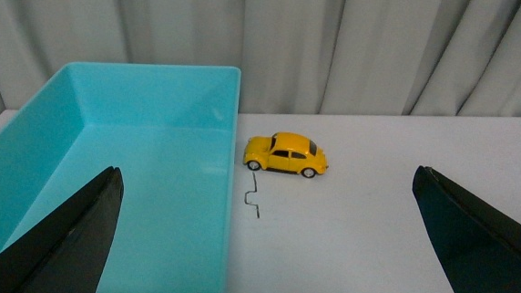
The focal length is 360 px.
TCP to the yellow beetle toy at (286, 154) along tool axis - 275 millimetres
the yellow beetle toy at (286, 154) offset from gripper (L/R) - right 61 millimetres
